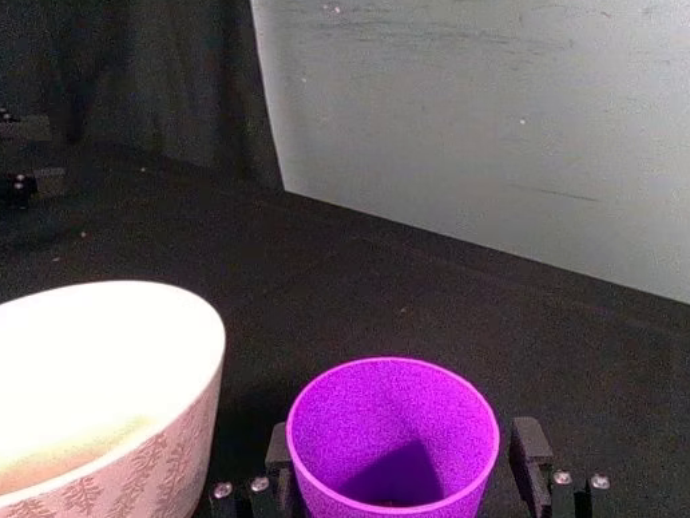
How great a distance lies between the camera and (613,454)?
0.254 m

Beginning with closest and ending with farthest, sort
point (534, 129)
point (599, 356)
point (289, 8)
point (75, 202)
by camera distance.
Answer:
point (599, 356), point (75, 202), point (534, 129), point (289, 8)

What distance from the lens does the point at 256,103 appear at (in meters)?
0.878

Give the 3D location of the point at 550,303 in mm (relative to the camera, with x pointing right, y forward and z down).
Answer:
(145, 366, 31)

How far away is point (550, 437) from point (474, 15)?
1.920 feet

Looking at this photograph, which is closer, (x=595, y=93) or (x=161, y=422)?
(x=161, y=422)

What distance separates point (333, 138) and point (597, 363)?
0.696 meters

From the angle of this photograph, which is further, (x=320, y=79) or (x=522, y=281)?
(x=320, y=79)

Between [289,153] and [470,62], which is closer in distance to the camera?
[470,62]

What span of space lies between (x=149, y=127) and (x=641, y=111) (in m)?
0.762

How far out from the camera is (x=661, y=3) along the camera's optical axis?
537mm

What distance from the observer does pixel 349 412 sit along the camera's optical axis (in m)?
0.161

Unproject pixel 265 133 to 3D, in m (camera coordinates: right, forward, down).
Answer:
(-0.135, 0.902, -0.215)

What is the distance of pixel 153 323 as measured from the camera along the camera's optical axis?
0.852ft

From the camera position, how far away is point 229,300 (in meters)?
0.403

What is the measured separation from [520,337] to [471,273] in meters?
0.083

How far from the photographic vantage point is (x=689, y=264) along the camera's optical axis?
2.031 ft

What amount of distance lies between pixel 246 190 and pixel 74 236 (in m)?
0.181

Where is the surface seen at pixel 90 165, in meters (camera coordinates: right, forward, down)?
(-0.345, 0.724, -0.128)

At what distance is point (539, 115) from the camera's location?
670 millimetres

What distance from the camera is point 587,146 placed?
2.113 ft

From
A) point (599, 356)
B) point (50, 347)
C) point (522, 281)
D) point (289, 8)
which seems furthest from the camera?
point (289, 8)

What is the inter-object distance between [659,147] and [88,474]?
0.648 metres
